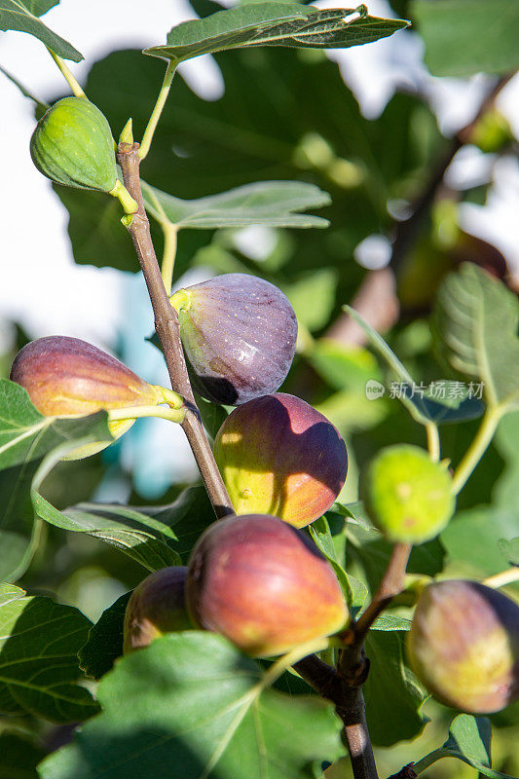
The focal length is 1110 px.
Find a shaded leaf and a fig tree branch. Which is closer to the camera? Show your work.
Shaded leaf: at (240, 206), depth ≈ 43.2 cm
Fig tree branch: at (170, 333), depth ≈ 35.0 cm
Compare the depths: 35.0 < 43.2
Closer: fig tree branch
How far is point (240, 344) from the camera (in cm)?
36.7
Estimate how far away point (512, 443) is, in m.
0.614
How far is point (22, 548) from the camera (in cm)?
30.1
